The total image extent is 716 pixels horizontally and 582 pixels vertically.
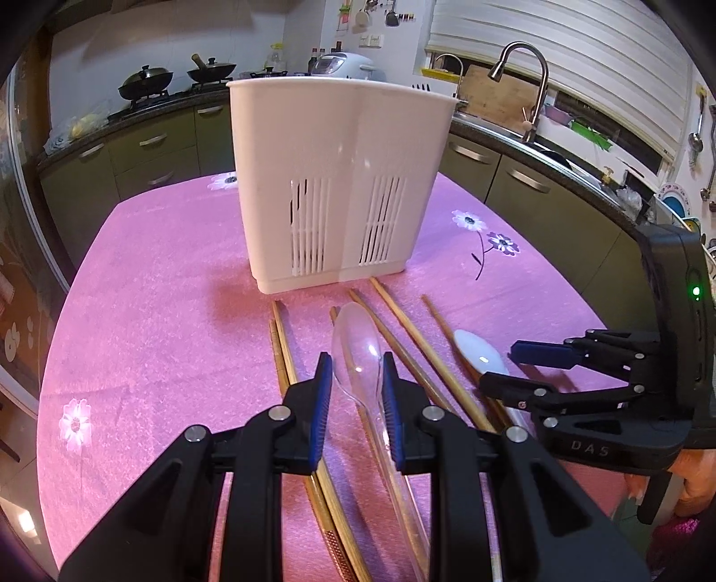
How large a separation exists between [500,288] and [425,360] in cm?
13.1

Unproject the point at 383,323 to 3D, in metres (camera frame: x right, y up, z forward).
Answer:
(0.021, -0.022, 0.206)

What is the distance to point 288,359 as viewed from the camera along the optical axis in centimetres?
17.2

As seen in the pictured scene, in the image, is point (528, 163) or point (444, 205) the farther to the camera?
point (528, 163)

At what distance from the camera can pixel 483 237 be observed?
324mm

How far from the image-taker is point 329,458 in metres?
0.134

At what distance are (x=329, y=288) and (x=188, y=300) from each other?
0.121 metres

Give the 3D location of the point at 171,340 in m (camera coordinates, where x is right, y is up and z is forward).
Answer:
(-0.136, -0.035, 0.170)

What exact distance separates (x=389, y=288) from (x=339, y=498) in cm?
16.8

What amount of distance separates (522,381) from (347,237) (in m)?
0.153

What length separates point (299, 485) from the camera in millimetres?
120

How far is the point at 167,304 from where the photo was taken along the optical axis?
19.2 centimetres

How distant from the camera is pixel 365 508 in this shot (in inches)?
4.53

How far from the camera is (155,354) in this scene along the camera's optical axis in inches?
6.28

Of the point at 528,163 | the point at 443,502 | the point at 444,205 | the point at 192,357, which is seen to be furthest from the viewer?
the point at 528,163

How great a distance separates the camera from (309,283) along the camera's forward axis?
220 mm

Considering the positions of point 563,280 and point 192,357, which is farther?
point 563,280

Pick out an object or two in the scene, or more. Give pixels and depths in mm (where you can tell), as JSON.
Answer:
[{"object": "pink bench", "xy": [148, 323], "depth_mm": 176}, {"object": "upright white holder", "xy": [336, 179], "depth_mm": 159}, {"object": "clear spoon", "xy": [358, 354]}]
